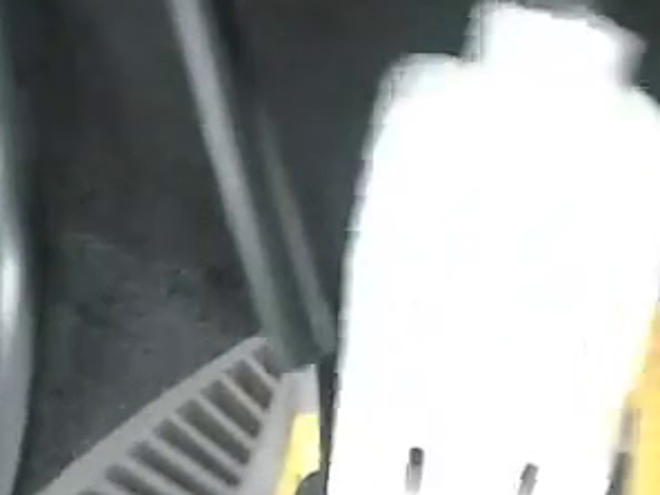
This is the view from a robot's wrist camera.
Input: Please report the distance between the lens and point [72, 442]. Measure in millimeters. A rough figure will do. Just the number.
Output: 133
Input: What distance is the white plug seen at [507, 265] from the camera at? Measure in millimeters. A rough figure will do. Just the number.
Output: 90
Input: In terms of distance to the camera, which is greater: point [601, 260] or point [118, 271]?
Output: point [118, 271]
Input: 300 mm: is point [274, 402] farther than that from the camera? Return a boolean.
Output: False
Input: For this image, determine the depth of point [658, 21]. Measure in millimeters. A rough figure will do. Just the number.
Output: 103
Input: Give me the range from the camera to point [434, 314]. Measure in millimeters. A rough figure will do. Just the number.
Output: 95
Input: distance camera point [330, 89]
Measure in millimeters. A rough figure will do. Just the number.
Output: 109
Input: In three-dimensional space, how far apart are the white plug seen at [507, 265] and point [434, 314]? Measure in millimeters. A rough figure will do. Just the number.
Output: 9
